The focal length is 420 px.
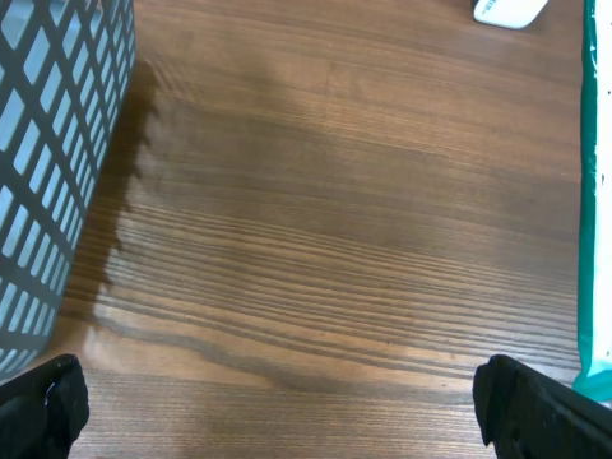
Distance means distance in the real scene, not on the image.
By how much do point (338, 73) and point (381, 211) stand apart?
0.179 metres

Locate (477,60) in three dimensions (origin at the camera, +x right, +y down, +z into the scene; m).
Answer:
(0.225, -0.223, 0.552)

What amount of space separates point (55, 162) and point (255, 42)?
12.02 inches

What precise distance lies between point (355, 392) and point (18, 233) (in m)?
0.289

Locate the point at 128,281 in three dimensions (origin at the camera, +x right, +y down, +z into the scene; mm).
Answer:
(-158, 46, 359)

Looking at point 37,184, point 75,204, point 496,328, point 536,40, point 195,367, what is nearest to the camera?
point 37,184

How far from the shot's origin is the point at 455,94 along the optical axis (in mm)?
522

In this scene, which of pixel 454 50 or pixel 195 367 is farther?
pixel 454 50

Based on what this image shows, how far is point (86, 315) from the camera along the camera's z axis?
34.3 centimetres

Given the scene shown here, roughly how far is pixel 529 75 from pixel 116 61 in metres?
0.514

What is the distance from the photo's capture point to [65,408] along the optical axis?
0.085 metres

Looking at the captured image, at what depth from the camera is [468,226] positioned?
0.456m

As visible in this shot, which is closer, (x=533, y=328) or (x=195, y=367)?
(x=195, y=367)

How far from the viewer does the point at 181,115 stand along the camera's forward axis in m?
0.428

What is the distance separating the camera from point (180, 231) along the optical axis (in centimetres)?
38.5

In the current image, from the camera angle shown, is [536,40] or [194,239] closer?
[194,239]

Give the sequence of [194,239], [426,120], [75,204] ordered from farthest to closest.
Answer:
[426,120]
[194,239]
[75,204]

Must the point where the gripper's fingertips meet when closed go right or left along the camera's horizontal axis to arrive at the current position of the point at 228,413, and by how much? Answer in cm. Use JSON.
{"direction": "left", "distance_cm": 6.0}

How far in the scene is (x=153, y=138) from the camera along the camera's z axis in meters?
0.412

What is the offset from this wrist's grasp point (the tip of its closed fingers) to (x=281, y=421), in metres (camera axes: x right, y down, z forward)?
(-0.016, 0.128, 0.253)

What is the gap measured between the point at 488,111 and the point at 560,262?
19.9 cm

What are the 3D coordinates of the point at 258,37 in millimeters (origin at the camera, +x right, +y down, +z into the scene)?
(-57, -227, 487)

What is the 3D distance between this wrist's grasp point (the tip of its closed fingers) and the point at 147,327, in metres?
0.291

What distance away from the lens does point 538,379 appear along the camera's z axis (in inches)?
3.19

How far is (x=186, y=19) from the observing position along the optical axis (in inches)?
18.64

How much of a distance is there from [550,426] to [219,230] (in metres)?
0.344

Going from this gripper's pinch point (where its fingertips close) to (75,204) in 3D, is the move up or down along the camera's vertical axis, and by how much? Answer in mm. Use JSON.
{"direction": "up", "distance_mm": 53}
